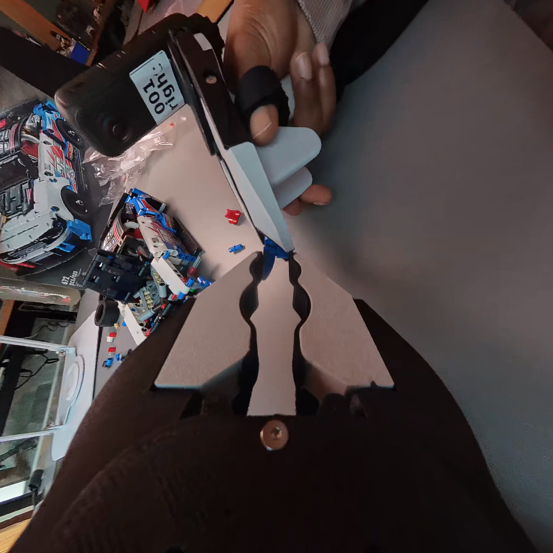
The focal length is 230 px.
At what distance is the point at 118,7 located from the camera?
2.258 meters

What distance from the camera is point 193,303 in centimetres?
9.2

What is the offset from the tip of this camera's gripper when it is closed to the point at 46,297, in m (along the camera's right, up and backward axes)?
(-0.503, -0.060, -0.355)

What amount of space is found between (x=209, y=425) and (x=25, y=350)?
187.6cm

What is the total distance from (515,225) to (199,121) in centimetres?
19.5

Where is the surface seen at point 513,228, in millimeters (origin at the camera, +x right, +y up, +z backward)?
(117, 24, -115)

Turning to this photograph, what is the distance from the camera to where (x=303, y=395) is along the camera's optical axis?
0.159 m

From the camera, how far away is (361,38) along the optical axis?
184 millimetres

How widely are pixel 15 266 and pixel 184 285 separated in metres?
0.471

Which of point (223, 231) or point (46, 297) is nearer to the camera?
point (223, 231)

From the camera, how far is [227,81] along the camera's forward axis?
156 mm

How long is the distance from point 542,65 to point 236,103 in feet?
0.545

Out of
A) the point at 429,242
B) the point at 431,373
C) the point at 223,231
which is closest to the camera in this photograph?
the point at 431,373

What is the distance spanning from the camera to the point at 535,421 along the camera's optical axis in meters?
0.096

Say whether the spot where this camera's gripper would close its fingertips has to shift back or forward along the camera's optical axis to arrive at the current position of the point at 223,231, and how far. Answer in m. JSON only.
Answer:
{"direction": "forward", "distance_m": 0.111}

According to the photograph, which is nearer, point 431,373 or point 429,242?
point 431,373

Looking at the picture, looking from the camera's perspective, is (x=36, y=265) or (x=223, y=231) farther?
(x=36, y=265)

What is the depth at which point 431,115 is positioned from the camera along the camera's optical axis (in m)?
0.153

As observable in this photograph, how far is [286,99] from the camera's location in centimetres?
13.7

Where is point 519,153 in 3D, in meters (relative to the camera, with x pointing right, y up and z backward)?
(0.126, 0.064, -0.120)

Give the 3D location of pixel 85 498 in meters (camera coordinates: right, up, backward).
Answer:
(-0.034, -0.040, -0.042)

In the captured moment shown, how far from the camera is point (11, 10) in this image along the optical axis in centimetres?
250.8

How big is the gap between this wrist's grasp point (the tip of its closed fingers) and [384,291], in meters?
0.072

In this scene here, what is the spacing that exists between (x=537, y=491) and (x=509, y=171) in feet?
0.473

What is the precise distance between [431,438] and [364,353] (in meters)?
0.025

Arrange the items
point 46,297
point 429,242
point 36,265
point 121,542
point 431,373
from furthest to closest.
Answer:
point 46,297 > point 36,265 > point 429,242 > point 431,373 > point 121,542

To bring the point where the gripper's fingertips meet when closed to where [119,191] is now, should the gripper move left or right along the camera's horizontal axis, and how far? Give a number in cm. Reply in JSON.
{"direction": "left", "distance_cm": 35.1}
